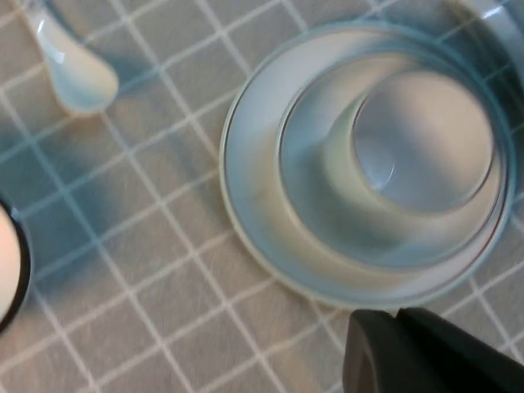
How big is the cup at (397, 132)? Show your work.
Physical size ≈ 7.0 cm
Edges: (370, 89), (447, 213)
Apparent size = √((447 - 370)² + (213 - 89)²) = 146 px
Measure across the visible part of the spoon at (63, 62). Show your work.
Physical size ≈ 6.8 cm
Edges: (32, 31), (107, 106)
Apparent size = √((107 - 32)² + (106 - 31)²) = 106 px
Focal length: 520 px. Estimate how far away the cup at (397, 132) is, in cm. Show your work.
Depth = focal length × physical size / apparent size = 520 × 7.0 / 146 = 24.9 cm
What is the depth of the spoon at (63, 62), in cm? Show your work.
Depth = focal length × physical size / apparent size = 520 × 6.8 / 106 = 33.4 cm
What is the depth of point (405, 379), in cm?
9.0
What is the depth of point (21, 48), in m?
0.331
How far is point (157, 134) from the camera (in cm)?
33.2
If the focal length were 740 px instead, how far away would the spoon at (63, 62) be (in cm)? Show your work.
Depth = focal length × physical size / apparent size = 740 × 6.8 / 106 = 47.5 cm
